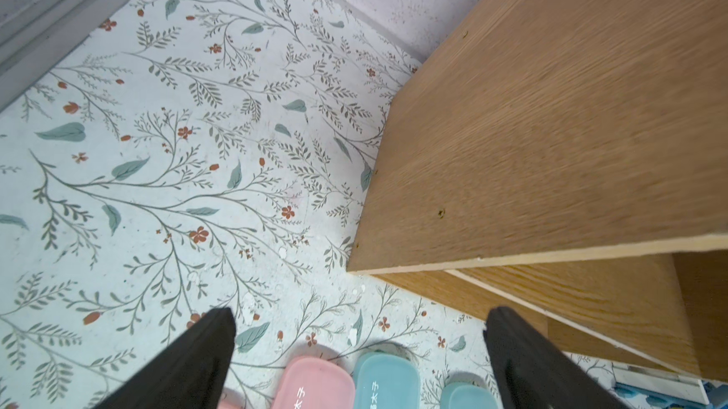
how far forward must the claw go to be level with the pink case @ (317, 387)
No need to be exact. Say it as you would aloud. eighty-two millimetres
In order to align with the pink case @ (317, 387), should the arm translate left or right? left
What's the fingertip-to-target distance if the target is the teal case @ (386, 383)? No need to be exact. Say it as you would aloud. two hundred forty-nine millimetres
Find the gripper-frame vertical offset from the pointing axis to the pink case @ (317, 387). No need to be exact. Say it as you would aloud. down two hundred four millimetres
